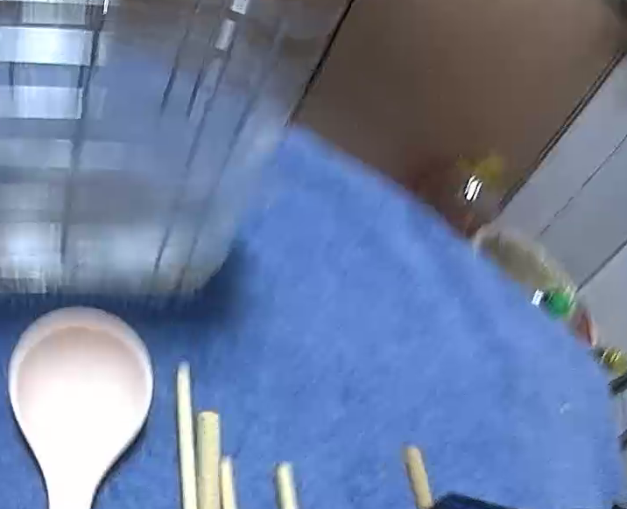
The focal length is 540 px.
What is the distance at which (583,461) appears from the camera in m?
0.277

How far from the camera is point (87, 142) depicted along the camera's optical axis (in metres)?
0.156

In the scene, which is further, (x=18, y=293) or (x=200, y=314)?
(x=200, y=314)

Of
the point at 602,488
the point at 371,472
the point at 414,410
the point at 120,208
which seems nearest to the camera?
the point at 120,208

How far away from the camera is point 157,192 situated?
0.597 ft

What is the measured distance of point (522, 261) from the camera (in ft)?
2.879

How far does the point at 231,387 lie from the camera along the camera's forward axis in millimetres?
201

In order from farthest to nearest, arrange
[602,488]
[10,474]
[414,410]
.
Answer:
[602,488]
[414,410]
[10,474]

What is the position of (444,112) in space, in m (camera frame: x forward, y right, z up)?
(0.958, 0.246, 0.271)

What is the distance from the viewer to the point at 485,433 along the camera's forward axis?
9.86 inches

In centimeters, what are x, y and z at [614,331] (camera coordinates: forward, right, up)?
(78.2, 49.8, -9.0)

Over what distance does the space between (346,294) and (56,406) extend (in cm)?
15.7

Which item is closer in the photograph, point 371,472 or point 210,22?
point 210,22

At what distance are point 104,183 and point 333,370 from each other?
125mm

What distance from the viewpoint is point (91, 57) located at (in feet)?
0.457

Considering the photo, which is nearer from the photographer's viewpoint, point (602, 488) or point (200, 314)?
point (200, 314)

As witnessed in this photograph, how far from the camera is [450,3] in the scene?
833 millimetres

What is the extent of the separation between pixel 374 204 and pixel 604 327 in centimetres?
66.2

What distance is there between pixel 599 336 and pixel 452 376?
0.687 meters

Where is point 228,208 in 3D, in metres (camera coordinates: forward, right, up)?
(0.208, -0.032, 0.018)

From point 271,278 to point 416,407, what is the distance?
0.297ft

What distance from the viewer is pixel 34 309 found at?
185 mm

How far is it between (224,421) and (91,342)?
2.29 inches
